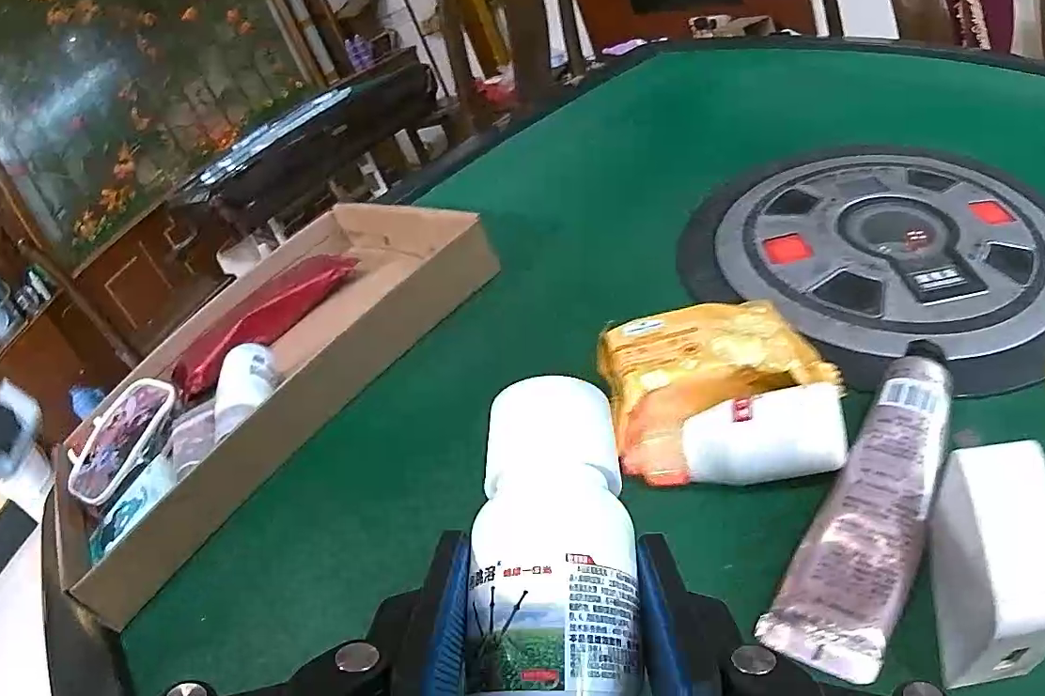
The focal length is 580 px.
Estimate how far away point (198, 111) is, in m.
2.379
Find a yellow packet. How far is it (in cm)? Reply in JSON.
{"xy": [667, 365], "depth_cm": 18.8}
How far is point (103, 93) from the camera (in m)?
1.940
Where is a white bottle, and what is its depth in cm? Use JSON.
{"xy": [553, 586], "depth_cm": 9.8}
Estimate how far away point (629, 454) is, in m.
0.187
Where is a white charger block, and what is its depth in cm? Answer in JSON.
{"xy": [1006, 569], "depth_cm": 8.5}
